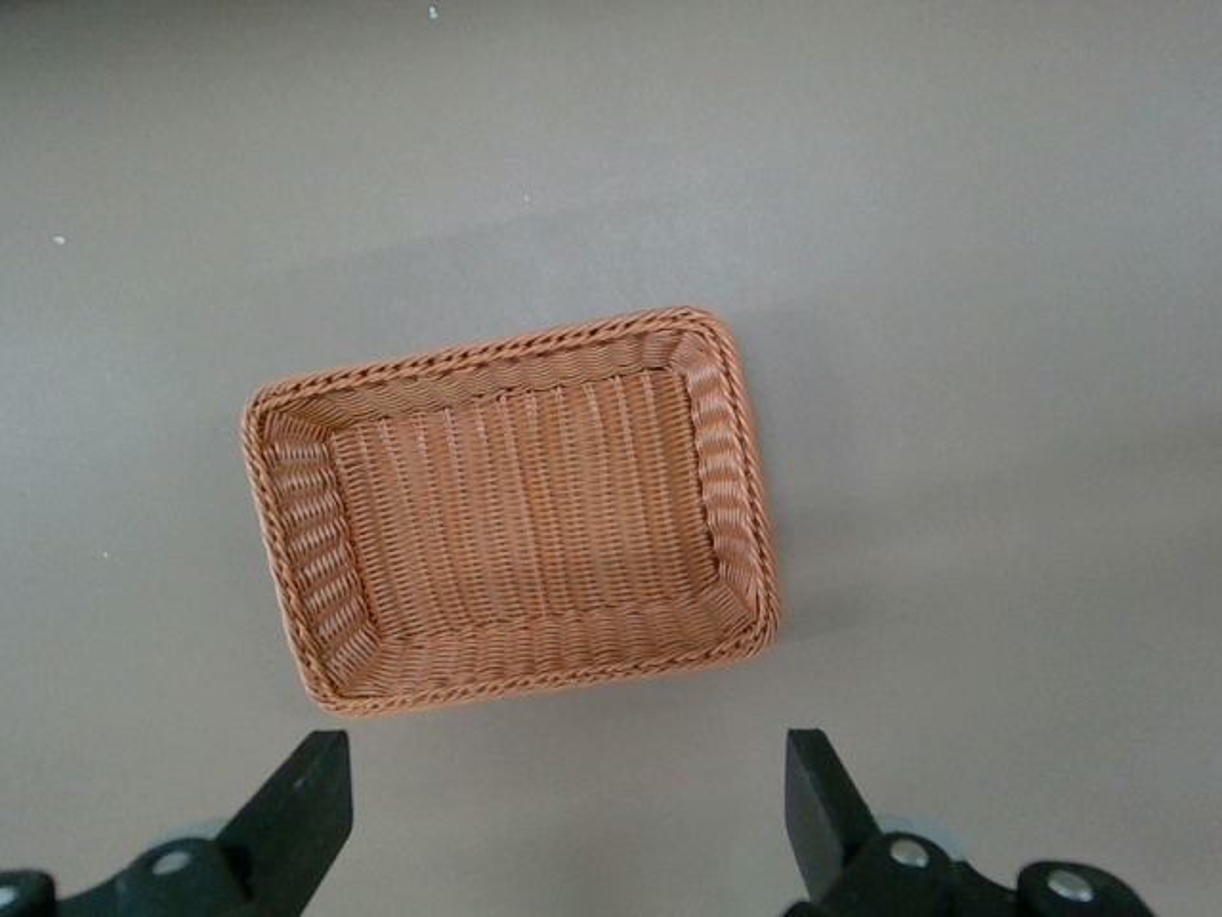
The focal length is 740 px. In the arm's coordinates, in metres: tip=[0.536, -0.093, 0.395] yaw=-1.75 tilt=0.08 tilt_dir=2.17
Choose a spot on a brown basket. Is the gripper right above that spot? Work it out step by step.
Brown basket: at (516, 514)
Going straight down, the gripper lands at: (634, 472)
Gap right in the picture ≈ -0.090 m
Gap up in the picture ≈ -0.032 m
Picture right, in the arm's axes = (cos(yaw), sin(yaw)) = (cos(-1.75), sin(-1.75)) = (-0.178, -0.984)
Picture up, in the arm's axes = (-sin(yaw), cos(yaw)) = (0.984, -0.178)
Move = gap right * picture right + gap up * picture up = -0.090 * (-0.178, -0.984) + (-0.032) * (0.984, -0.178) = (-0.015, 0.094) m
Target = tip + move = (0.536, -0.093) + (-0.015, 0.094) = (0.521, 0.001) m
Length of the move = sqrt((-0.015)^2 + 0.094^2) = 0.095 m
Lined up (within 0.02 m)? 0.095 >= 0.02, so no
